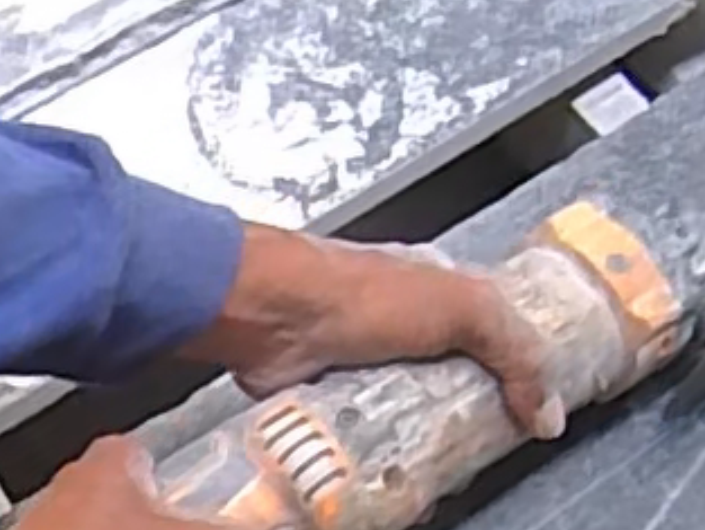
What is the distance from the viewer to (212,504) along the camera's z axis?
1.455 ft

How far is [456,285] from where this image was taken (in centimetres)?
45.3

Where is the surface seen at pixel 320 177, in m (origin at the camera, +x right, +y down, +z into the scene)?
(-0.016, -0.044, 0.637)

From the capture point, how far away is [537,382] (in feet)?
1.509

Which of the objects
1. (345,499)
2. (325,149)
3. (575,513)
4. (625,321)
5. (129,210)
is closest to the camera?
(129,210)

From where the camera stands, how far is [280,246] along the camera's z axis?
1.432 ft

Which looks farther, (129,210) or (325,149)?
(325,149)

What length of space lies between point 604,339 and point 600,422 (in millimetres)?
81

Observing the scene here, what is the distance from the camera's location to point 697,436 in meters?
0.566

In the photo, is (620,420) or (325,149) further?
(325,149)

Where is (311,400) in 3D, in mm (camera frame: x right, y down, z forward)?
(-15, 49, 458)

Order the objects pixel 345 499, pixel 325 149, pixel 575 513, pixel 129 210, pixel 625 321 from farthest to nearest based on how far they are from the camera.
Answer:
1. pixel 325 149
2. pixel 575 513
3. pixel 625 321
4. pixel 345 499
5. pixel 129 210

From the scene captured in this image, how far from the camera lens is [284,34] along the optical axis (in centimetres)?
67.9

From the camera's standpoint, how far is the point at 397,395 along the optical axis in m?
0.456

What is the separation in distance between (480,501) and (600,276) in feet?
0.390

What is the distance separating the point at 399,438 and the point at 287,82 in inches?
10.63

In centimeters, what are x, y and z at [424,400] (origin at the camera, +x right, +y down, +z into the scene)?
(2.6, 4.9, 45.9)

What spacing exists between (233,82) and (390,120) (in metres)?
0.086

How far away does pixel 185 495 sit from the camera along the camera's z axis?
443 mm

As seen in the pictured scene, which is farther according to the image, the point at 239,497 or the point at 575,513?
the point at 575,513

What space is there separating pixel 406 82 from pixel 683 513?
10.09 inches

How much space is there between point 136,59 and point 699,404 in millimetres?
334

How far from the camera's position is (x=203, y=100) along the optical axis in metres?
0.660
